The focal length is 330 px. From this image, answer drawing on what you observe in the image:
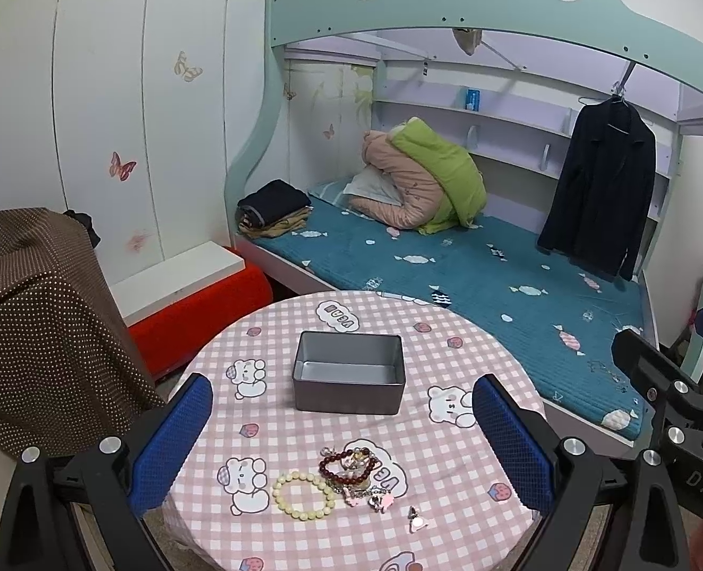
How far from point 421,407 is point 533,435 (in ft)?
1.261

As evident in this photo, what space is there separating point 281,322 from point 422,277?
0.785 metres

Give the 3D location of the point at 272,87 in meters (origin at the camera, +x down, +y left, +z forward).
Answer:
(-0.994, 0.392, 1.386)

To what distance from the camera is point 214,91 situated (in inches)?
46.96

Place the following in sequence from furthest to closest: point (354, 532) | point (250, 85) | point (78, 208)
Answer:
point (250, 85) → point (78, 208) → point (354, 532)

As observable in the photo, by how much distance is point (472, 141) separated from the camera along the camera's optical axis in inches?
65.38

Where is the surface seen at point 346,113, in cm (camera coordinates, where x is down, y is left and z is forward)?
(-108.7, 2.3, 186.4)

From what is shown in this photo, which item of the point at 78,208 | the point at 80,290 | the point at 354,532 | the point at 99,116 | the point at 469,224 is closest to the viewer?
the point at 354,532

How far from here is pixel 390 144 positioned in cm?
152.5

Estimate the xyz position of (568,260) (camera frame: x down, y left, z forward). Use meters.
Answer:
(-0.128, -1.137, 1.426)

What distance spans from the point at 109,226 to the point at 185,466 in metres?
1.201

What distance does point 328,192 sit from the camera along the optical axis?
6.089ft

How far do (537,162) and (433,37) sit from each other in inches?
39.06

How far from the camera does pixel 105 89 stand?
0.817 metres

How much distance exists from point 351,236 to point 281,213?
0.343 metres

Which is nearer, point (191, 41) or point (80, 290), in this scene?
point (80, 290)

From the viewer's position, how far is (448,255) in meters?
1.409

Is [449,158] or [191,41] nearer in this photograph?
[191,41]

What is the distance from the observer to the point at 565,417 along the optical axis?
0.728m

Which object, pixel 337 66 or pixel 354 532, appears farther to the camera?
pixel 337 66

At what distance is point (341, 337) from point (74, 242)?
75.2 cm

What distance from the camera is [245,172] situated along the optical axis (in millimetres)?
1500

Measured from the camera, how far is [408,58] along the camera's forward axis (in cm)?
170.5
